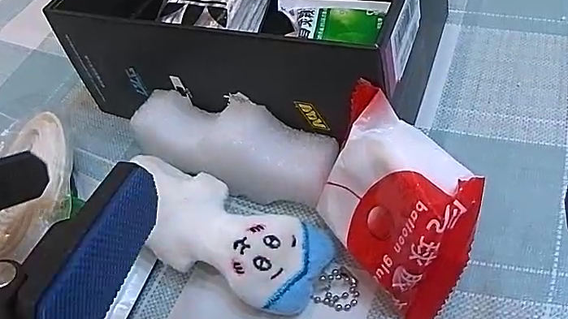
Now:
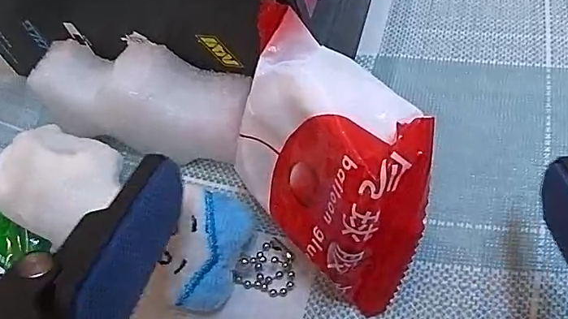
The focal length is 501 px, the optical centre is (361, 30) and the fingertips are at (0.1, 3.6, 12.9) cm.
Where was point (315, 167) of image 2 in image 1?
[391, 210]
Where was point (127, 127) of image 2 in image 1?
[228, 169]
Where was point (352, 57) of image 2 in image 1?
[418, 129]
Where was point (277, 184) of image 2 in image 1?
[356, 222]
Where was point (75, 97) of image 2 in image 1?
[178, 141]
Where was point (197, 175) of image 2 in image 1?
[281, 212]
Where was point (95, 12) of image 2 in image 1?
[197, 71]
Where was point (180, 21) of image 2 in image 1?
[280, 89]
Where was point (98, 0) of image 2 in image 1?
[204, 62]
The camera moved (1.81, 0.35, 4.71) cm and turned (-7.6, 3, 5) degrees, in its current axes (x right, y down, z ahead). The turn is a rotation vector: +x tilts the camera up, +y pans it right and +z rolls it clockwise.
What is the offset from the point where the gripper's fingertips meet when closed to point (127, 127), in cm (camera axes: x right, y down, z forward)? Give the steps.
Match in image 1: (228, 169)
Lens distortion: too large to triangulate
Depth ~ 16.8 cm
Right of the camera ~ -8.6 cm
Down from the camera ~ 3.6 cm
Offset = (right, down, depth) - fingertips = (-8.6, 3.6, 16.8) - (0.1, 3.6, 12.9) = (-8.7, 0.0, 3.9) cm
Between the fingers? no
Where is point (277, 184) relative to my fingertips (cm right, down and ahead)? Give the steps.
Match in image 1: (356, 222)
Lens distortion: small
Corrected for the turn = (356, 222) rotated by (7.6, -3, -5) degrees = (344, 150)
Shift in x = 344 - 277 = 67 px
Pixels from centre = 344 - 361 = -17 px
Depth = (focal length * move right - pixels from centre * move ahead) / shift = (501 * 1.81 - (-17) * 4.71) / 67 = (906.81 - (-80.07)) / 67 = 986.88 / 67 = 14.7 cm
Right of the camera ~ -2.6 cm
Down from the camera ~ 4.8 cm
Offset = (right, down, depth) - fingertips = (-2.6, 4.8, 14.7) - (0.1, 3.6, 12.9) = (-2.7, 1.2, 1.8) cm
Between the fingers? maybe
